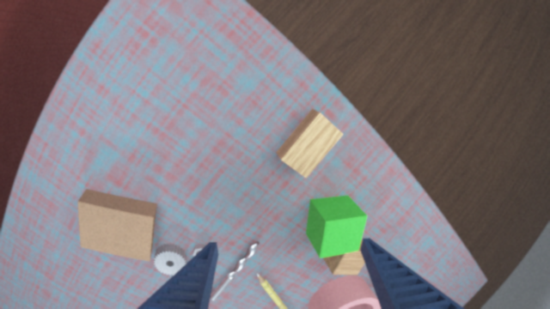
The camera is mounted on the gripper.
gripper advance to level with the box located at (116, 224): 0.077 metres
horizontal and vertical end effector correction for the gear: 0.121 metres left, then 0.104 metres down
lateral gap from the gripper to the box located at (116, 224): 0.159 metres left
